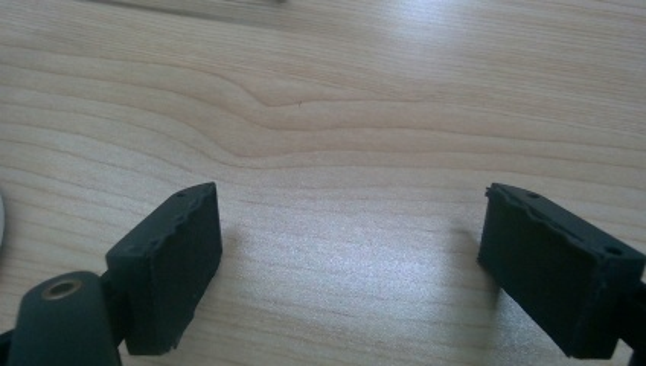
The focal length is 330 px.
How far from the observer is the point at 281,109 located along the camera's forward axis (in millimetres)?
130

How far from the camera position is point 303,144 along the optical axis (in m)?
0.12

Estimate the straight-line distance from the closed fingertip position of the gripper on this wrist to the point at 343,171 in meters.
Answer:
0.01

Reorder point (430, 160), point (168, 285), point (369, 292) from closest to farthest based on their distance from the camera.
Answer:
1. point (168, 285)
2. point (369, 292)
3. point (430, 160)

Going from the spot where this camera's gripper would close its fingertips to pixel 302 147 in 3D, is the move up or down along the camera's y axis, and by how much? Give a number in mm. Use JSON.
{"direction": "up", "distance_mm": 20}

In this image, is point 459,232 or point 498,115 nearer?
point 459,232

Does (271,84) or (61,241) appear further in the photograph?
(271,84)

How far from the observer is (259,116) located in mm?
128

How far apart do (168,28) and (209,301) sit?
12.7 cm

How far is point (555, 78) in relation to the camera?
138 millimetres

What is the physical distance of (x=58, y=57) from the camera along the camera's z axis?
0.14 meters

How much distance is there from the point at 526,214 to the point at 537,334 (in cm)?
4.3

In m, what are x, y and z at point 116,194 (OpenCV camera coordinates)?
(-0.070, 0.004, 0.112)

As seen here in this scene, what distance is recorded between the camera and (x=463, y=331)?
0.302ft

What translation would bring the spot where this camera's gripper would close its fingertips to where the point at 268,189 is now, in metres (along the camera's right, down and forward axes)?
(-0.027, -0.004, 0.001)

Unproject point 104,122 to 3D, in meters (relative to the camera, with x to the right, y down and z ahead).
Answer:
(-0.084, -0.023, 0.127)

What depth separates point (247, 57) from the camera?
144 mm

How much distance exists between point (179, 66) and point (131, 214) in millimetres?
69

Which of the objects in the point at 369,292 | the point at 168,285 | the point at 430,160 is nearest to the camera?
the point at 168,285

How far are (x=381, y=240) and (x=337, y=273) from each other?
0.02 metres

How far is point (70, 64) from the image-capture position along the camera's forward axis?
0.14 meters

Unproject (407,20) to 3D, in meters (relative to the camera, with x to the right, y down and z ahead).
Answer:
(0.040, -0.076, 0.156)

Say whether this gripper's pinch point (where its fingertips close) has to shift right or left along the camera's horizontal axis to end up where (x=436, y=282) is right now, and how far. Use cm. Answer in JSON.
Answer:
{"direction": "right", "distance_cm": 2.5}

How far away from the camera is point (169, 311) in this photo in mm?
64

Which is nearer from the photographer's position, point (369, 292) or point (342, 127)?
point (369, 292)

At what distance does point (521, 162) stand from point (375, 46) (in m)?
0.08

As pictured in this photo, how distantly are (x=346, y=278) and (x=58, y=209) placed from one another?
98 millimetres
